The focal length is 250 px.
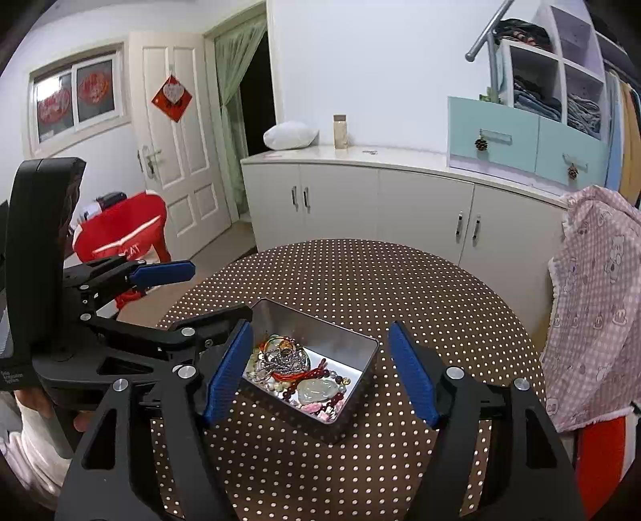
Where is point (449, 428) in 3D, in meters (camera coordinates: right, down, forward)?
(0.036, 0.046, 0.050)

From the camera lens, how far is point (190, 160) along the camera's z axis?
1.724 meters

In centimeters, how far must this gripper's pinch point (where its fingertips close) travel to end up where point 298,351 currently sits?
16.5

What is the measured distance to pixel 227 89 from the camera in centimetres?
171.7

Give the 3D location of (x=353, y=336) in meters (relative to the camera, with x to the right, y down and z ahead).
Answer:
(0.032, 0.072, 0.230)

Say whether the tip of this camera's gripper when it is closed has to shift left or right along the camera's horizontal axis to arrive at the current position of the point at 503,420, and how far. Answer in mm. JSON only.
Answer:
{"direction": "right", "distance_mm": 61}

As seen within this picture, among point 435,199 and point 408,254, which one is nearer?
point 408,254

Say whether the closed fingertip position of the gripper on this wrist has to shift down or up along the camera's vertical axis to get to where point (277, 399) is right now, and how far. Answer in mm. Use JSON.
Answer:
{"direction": "down", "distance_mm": 72}

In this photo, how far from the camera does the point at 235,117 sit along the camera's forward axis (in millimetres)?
2094

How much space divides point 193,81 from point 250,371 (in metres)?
2.260

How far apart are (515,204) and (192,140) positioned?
2.182 metres

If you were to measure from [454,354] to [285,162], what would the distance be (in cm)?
107.1

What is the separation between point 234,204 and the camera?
92.36 inches

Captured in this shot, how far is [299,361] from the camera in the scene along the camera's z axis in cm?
26.7

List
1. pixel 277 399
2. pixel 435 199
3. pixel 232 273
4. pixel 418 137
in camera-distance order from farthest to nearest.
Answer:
pixel 418 137
pixel 435 199
pixel 232 273
pixel 277 399

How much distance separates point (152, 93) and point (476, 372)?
2.145m

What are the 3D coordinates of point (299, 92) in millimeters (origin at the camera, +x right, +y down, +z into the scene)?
(-132, -1082, 1321)

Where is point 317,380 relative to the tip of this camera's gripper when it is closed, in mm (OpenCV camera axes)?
(-4, 91, 115)

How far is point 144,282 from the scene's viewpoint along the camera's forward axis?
15.5 centimetres

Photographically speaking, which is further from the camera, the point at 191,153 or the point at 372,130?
the point at 191,153

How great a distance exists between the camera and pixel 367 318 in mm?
328

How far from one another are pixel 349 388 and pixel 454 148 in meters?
0.909

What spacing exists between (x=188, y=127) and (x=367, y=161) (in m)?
1.596

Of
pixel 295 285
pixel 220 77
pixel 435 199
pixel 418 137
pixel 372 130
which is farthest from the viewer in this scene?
pixel 220 77

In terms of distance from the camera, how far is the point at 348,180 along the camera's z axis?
98.3 cm

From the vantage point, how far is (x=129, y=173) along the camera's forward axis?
124.4 cm
